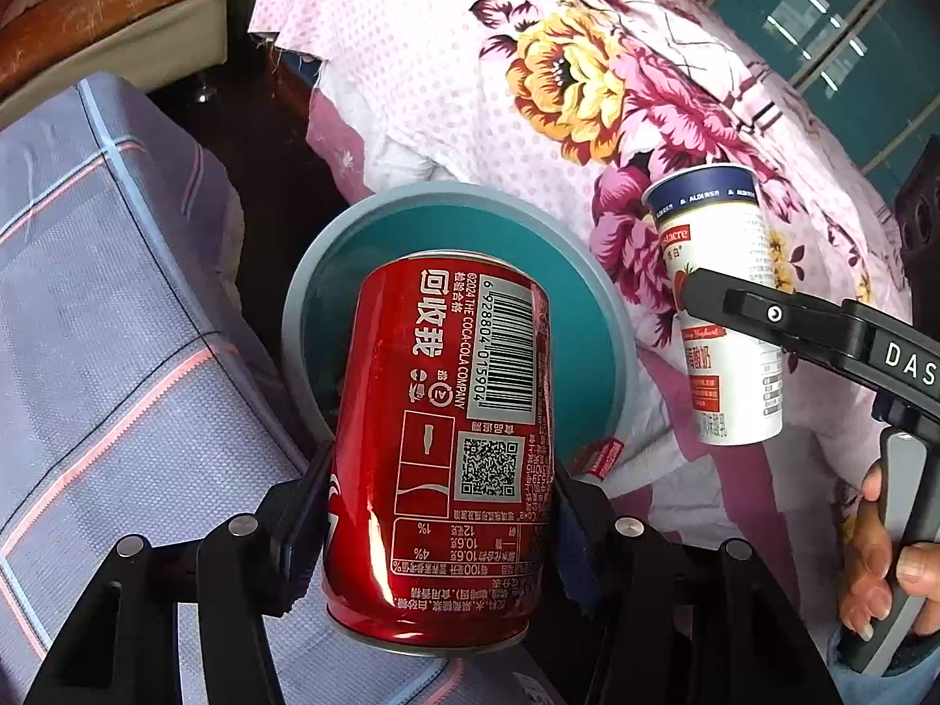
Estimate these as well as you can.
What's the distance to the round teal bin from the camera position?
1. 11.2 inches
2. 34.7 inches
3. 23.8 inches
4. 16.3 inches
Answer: 1.
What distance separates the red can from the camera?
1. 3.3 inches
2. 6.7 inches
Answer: 1.
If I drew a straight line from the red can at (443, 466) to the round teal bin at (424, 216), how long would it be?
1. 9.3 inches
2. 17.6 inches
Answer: 1.
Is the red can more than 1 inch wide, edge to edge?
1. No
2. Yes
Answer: 2.
